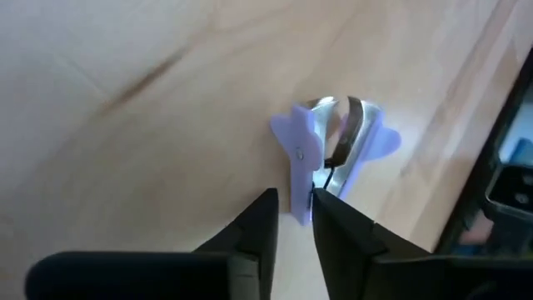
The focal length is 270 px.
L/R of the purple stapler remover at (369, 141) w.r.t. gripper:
right
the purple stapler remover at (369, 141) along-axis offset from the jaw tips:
1.6 centimetres
